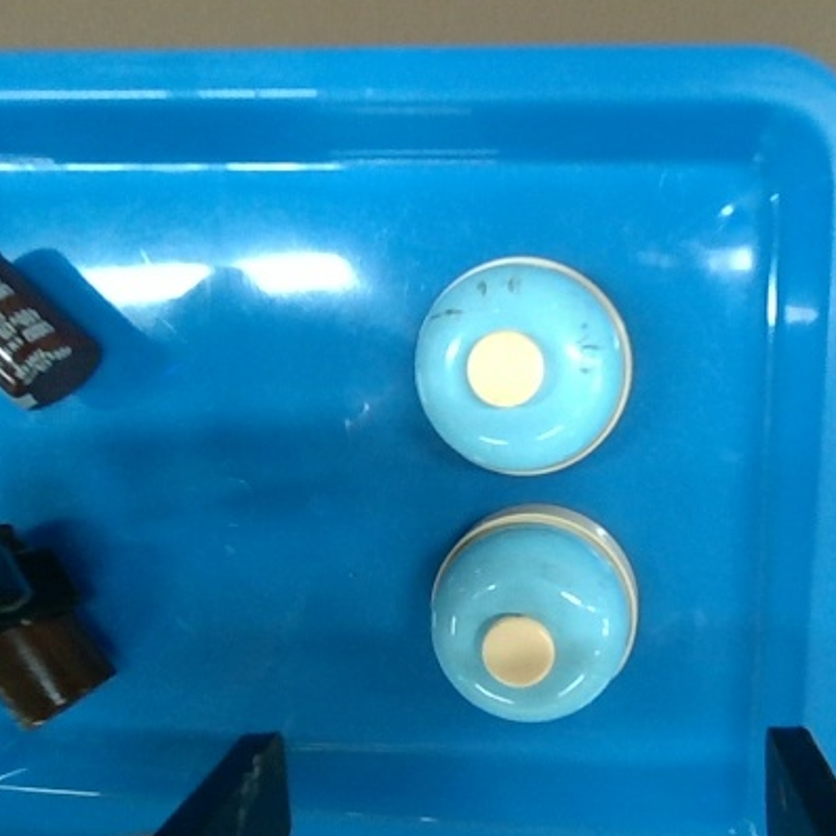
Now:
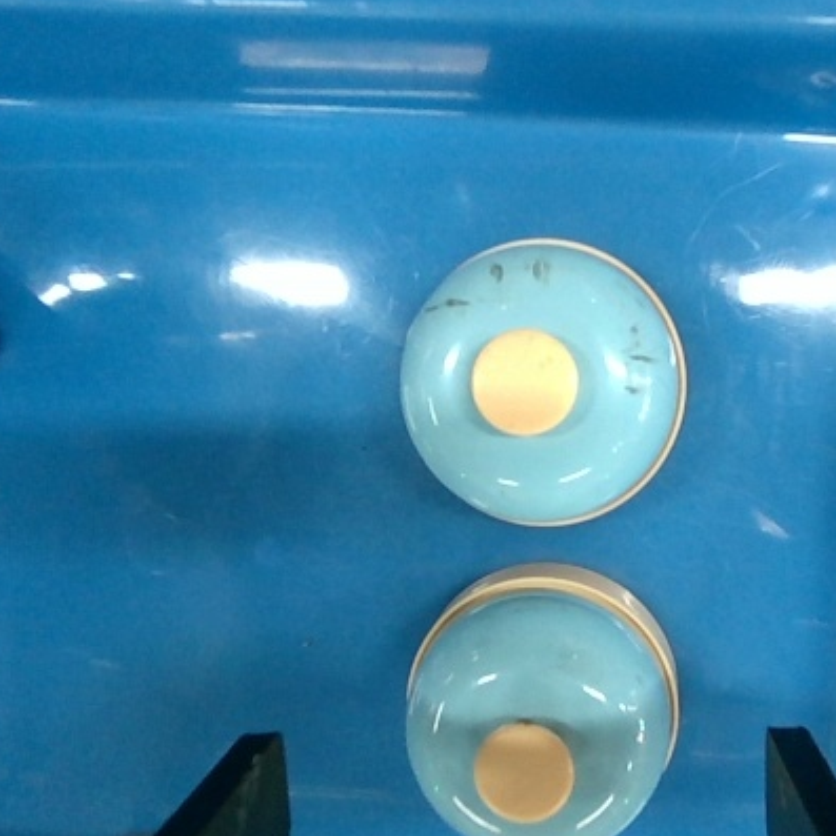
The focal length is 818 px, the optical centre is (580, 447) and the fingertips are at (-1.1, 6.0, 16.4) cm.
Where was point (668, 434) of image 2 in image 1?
[617, 401]
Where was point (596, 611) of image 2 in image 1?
[568, 536]
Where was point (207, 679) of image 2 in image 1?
[276, 606]
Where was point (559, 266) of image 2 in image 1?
[527, 281]
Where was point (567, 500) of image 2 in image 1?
[543, 453]
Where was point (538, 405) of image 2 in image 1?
[515, 385]
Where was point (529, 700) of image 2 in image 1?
[519, 601]
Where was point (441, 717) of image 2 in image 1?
[456, 618]
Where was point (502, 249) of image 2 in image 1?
[485, 268]
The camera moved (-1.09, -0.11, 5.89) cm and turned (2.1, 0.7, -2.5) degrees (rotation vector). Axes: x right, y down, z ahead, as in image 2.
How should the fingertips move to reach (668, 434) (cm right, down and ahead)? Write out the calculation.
Match in image 1: (617, 401)
Lens distortion: small
Without the rotation = (617, 401) rotated by (-2.1, -0.7, 2.5) degrees = (608, 432)
Shift in x = 608 - 668 = -60 px
Pixels from centre = 608 - 580 = 28 px
Depth = (focal length * move right - pixels from centre * move ahead) / shift = (818 * (-1.09) - 28 * 5.89) / (-60) = (-891.62 - 164.92) / (-60) = -1056.54 / (-60) = 17.6 cm
Right of the camera = (x - centre x) * depth / focal length = (668 - 580) * 17.6 / 818 = 1.9 cm
Down from the camera = (y - centre y) * depth / focal length = (434 - 447) * 17.6 / 818 = -0.3 cm
From the fingertips = (right, down, depth) - fingertips = (1.9, -0.3, 17.6) - (-1.1, 6.0, 16.4) = (3.0, -6.3, 1.2) cm
Between the fingers? no
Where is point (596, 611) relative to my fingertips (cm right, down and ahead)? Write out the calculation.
Match in image 1: (568, 536)
Lens distortion: small
Without the rotation = (568, 536) rotated by (-2.1, -0.7, 2.5) degrees = (553, 566)
Shift in y = 566 - 611 = -45 px
Pixels from centre = 566 - 447 = 119 px
Depth = (focal length * move down - pixels from centre * move ahead) / shift = (818 * (-0.11) - 119 * 5.89) / (-45) = (-89.98 - 700.91) / (-45) = -790.89 / (-45) = 17.6 cm
Right of the camera = (x - centre x) * depth / focal length = (596 - 580) * 17.6 / 818 = 0.3 cm
Down from the camera = (y - centre y) * depth / focal length = (611 - 447) * 17.6 / 818 = 3.5 cm
From the fingertips = (right, down, depth) - fingertips = (0.3, 3.5, 17.6) - (-1.1, 6.0, 16.4) = (1.4, -2.5, 1.2) cm
Between the fingers? no
